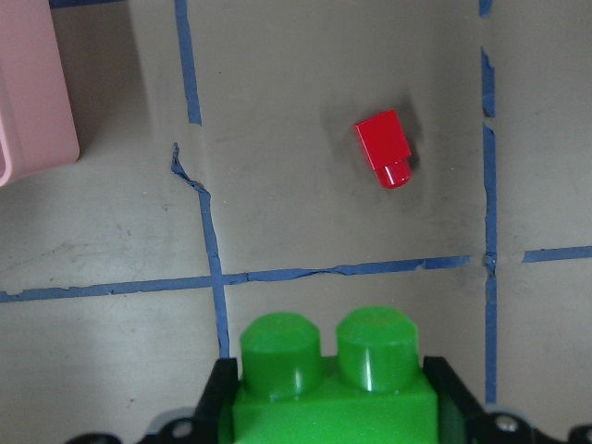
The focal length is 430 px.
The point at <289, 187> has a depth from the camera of 36 cm.
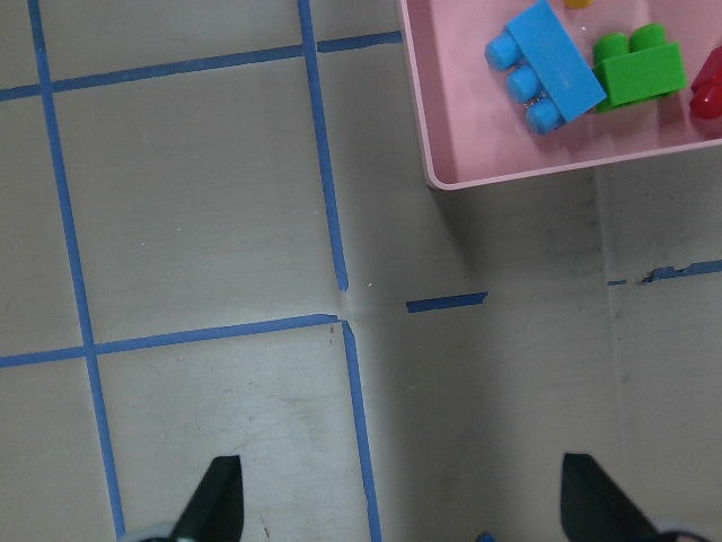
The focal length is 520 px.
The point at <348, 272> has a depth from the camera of 47 cm.
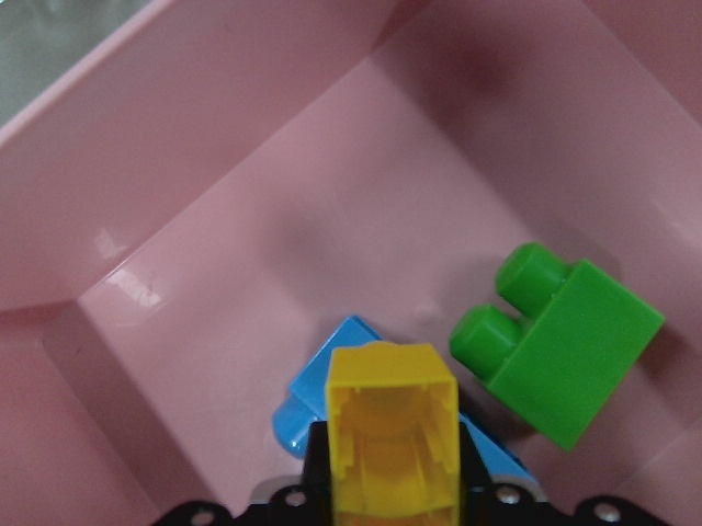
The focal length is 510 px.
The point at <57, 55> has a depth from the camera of 26 cm.
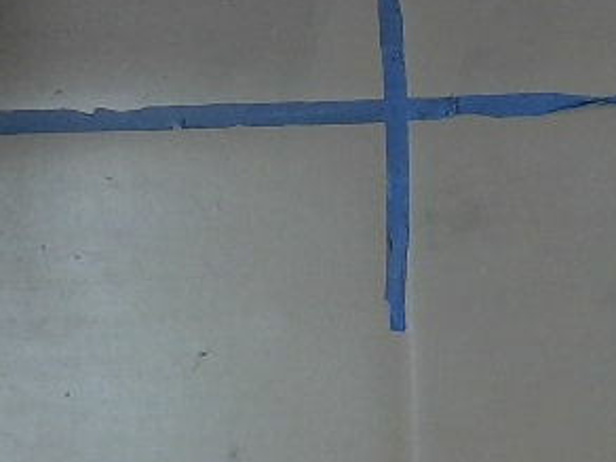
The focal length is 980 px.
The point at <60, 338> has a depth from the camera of 47 cm.
